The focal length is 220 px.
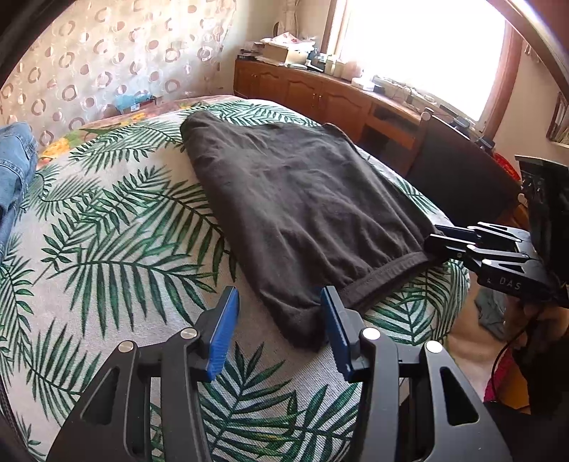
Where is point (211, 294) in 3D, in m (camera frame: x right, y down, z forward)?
(-0.041, 0.033, 0.126)

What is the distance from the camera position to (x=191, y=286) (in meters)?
0.13

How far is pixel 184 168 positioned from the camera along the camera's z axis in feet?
0.66

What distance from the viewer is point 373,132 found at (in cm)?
118.3

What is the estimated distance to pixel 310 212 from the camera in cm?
17.0

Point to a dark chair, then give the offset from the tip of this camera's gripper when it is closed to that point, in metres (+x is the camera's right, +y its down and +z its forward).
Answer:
(458, 170), offset (0.577, -0.257, 0.374)

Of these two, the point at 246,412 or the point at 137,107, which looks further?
the point at 137,107

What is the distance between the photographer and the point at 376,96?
101.0 centimetres

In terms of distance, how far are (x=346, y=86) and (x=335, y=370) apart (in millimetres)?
1427

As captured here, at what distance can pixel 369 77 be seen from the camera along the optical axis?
43.80 inches

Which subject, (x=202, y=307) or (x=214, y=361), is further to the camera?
(x=202, y=307)

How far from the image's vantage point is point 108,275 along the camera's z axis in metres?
0.12

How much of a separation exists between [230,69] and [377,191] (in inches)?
86.98

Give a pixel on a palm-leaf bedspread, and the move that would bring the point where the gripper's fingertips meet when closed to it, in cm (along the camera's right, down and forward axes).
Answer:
(106,231), offset (-14.0, -4.1, 0.7)

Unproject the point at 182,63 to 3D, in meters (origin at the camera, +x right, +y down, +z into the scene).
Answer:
(-0.834, -1.524, 1.304)

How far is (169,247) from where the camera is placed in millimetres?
141

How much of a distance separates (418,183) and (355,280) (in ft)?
2.48

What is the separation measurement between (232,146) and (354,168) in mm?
133

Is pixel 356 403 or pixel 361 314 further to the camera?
pixel 361 314
